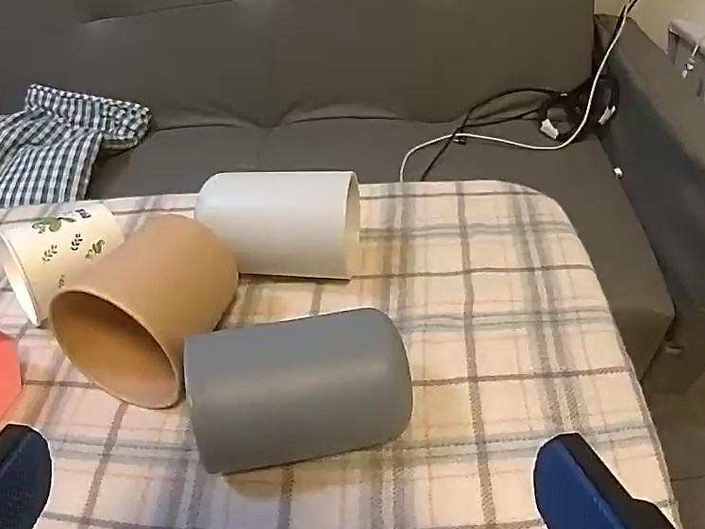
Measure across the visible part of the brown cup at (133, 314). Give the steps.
Real size ≈ 11.6 cm
Edges: (97, 384), (186, 217)
Size in the image = √((186 − 97)² + (384 − 217)²) = 189 px
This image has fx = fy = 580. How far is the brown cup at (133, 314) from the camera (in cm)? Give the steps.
Depth = focal length × real size / size in the image = 580 × 11.6 / 189 = 35.6 cm
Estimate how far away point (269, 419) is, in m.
0.25
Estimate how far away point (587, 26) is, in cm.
84.2
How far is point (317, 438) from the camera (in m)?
0.26
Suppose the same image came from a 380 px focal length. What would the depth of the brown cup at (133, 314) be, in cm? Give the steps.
Depth = focal length × real size / size in the image = 380 × 11.6 / 189 = 23.3 cm
